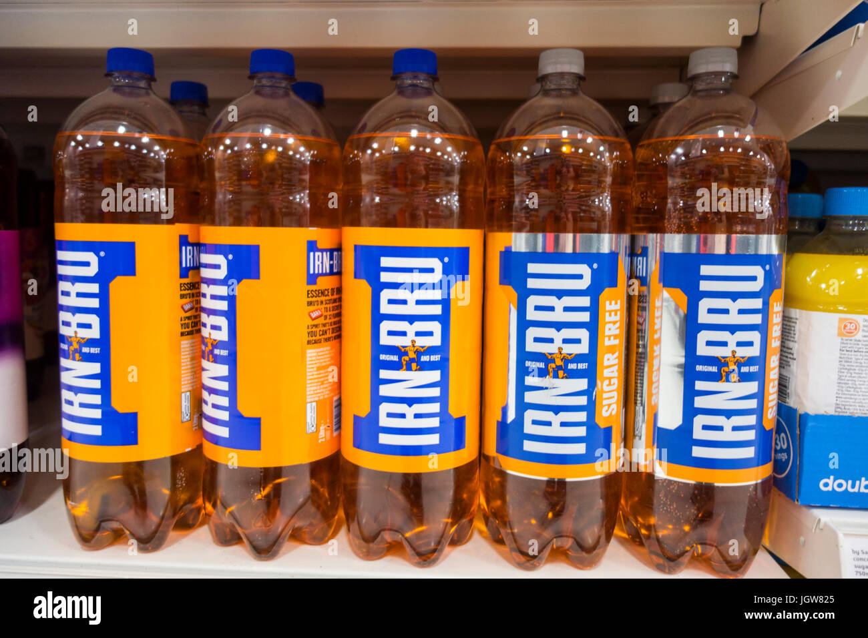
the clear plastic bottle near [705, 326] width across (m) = 0.095
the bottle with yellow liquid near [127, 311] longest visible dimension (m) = 0.332
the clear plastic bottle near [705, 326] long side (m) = 0.337
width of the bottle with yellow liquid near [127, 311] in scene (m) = 0.090
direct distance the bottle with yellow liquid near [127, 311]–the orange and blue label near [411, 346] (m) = 0.186
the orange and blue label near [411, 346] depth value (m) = 0.464
